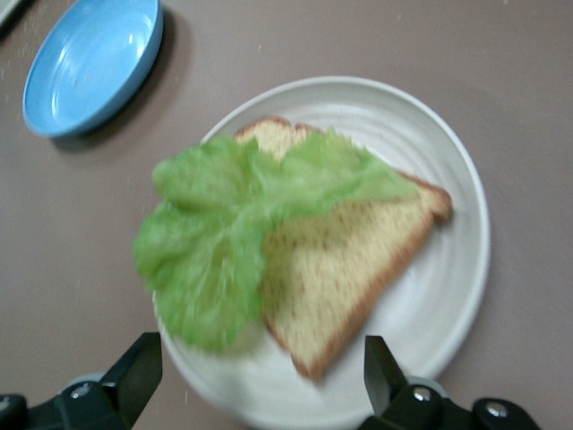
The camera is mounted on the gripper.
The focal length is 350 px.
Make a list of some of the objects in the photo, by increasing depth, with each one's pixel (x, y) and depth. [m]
- white plate: [425, 317], 0.173 m
- bread slice: [324, 276], 0.183 m
- green lettuce leaf: [200, 256], 0.195 m
- blue bowl: [99, 53], 0.395 m

